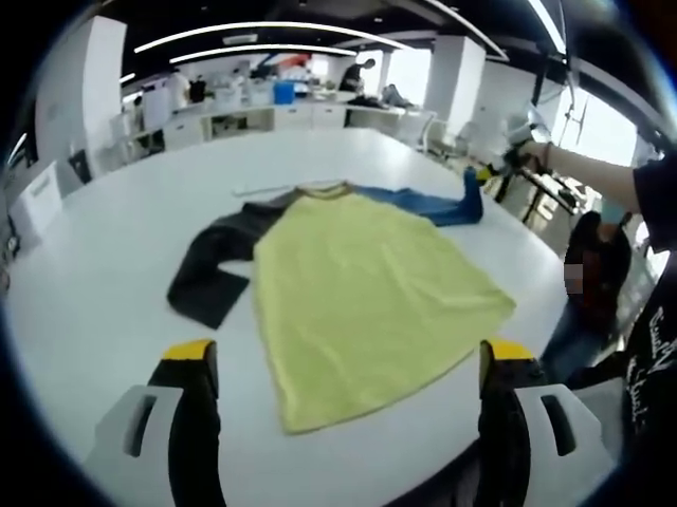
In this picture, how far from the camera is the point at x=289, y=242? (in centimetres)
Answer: 34.5 centimetres
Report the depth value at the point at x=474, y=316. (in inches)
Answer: 10.8 inches
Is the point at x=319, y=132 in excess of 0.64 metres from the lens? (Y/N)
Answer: Y
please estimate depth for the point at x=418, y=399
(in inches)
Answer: 7.4 inches
